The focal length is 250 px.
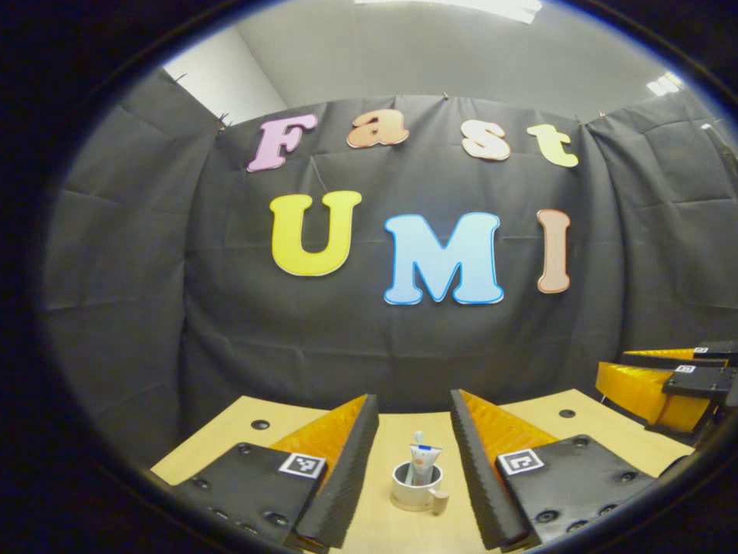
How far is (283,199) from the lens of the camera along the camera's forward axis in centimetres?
94.9

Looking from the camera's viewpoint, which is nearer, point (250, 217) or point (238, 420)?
point (238, 420)

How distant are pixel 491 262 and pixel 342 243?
0.53 meters

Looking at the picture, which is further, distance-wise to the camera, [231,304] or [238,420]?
[231,304]

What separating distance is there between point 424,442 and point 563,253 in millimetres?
885

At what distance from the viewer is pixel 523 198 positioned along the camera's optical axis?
77.9cm

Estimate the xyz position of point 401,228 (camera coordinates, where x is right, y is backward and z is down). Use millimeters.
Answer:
(110, -852, -196)

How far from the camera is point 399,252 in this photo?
0.84m

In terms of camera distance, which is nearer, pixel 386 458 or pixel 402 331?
pixel 386 458

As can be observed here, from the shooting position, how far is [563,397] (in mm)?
606

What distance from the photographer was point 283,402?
0.80 metres

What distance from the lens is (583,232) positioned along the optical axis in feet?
2.29

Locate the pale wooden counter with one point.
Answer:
[387,531]

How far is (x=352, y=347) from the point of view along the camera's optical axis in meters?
0.81

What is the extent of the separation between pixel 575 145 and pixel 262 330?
169.6 cm

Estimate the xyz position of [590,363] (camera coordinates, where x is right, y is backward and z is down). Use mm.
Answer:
(867, -631, 404)

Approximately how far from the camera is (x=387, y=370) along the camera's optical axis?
0.79 metres

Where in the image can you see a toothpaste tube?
(424, 462)

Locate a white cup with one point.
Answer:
[417,491]

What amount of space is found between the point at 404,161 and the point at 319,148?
0.39 meters
